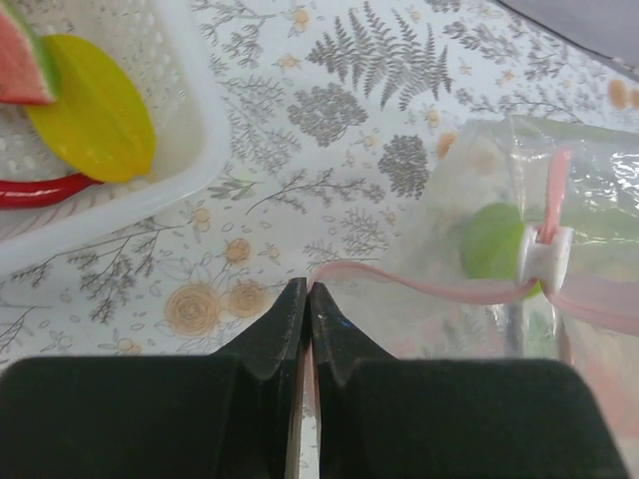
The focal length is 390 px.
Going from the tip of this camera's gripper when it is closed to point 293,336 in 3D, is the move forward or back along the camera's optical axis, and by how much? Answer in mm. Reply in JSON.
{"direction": "back", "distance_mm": 59}

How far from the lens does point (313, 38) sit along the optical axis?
34.0 cm

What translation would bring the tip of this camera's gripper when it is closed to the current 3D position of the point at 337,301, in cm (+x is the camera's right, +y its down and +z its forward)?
(2.4, 3.2, 18.7)

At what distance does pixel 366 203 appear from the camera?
35.3 centimetres

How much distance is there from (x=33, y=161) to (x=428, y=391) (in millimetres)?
302

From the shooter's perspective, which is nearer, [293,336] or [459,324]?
[293,336]

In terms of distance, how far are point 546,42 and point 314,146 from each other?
0.334 meters

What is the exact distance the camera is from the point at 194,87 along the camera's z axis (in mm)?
199

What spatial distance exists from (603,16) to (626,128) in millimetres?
142

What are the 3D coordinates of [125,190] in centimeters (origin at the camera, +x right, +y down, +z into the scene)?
(-13.1, -3.7, 27.5)

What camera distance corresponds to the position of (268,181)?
12.58 inches

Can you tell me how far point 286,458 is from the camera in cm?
6.9

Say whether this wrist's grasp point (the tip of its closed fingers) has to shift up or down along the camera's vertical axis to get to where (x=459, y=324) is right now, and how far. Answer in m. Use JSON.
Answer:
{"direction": "down", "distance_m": 0.062}

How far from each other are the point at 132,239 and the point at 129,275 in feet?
0.084

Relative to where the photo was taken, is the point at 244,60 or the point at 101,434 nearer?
the point at 101,434

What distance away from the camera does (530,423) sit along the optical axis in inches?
1.16

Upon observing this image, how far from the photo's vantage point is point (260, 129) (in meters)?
0.319

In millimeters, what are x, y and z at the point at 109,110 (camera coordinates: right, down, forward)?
(-117, -77, 225)

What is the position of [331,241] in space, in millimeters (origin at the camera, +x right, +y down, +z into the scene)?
(18, -1, 339)

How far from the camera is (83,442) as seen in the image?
0.094 feet

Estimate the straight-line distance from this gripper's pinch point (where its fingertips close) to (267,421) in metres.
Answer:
0.098

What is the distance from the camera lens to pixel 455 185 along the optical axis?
0.387m

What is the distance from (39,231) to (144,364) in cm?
17.2

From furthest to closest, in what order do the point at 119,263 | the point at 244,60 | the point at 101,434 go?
1. the point at 244,60
2. the point at 119,263
3. the point at 101,434

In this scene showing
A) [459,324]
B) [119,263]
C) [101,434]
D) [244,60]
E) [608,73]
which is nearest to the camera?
[101,434]

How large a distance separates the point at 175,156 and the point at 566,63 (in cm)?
48.7
